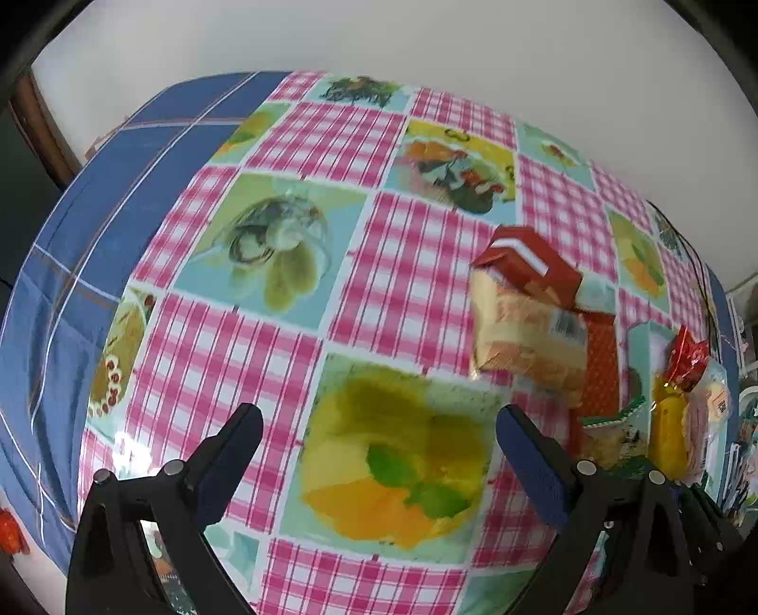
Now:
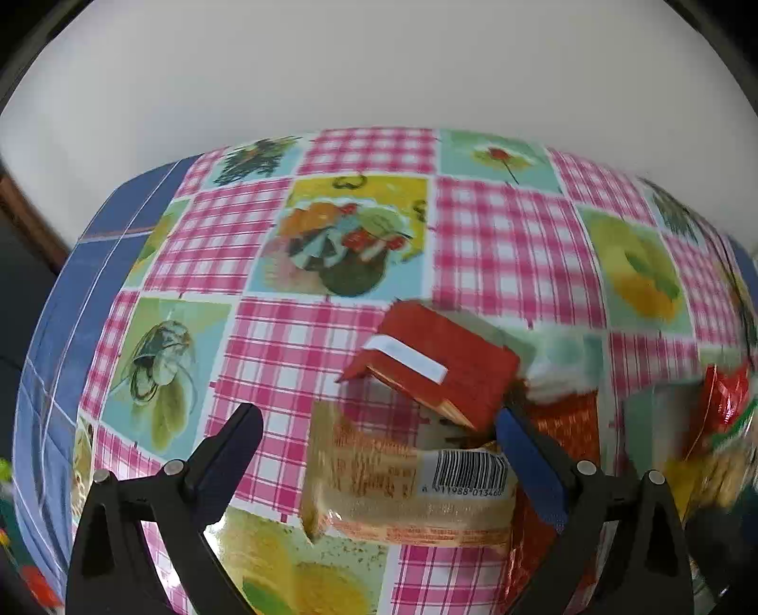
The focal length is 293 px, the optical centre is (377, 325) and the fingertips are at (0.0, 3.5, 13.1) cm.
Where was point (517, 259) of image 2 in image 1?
[570, 224]
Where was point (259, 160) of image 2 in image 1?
[367, 92]
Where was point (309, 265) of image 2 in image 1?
[436, 183]
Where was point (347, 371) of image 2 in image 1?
[476, 260]
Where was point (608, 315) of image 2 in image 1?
[619, 277]
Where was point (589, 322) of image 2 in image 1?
[609, 277]
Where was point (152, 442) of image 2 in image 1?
[264, 304]
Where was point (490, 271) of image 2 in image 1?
[555, 226]
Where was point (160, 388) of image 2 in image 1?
[278, 253]
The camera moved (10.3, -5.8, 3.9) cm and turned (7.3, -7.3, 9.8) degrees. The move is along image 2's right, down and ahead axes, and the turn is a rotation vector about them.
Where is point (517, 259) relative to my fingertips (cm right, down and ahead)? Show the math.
Same point in image 1: (570, 224)
Lens distortion: too large to triangulate
Depth ≈ 17.4 cm
Right of the camera ≈ 9.2 cm
Down from the camera ≈ -4.4 cm
From the fingertips = (right, down, depth) − fingertips = (9.2, -4.4, 17.4) − (0.0, 3.5, 13.1) = (9.2, -7.9, 4.3) cm
Is that point where the fingertips would close? no
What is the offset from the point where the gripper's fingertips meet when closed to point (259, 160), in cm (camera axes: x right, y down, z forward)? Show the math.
Same point in image 1: (367, 92)
Lens distortion: too large to triangulate
Depth ≈ 25.0 cm
Right of the camera ≈ -12.3 cm
Down from the camera ≈ -17.1 cm
From the fingertips = (right, down, depth) − fingertips = (-12.3, -17.1, 25.0) − (0.0, 3.5, 13.1) = (-12.3, -20.6, 11.9) cm
Is that point where the fingertips would close? no
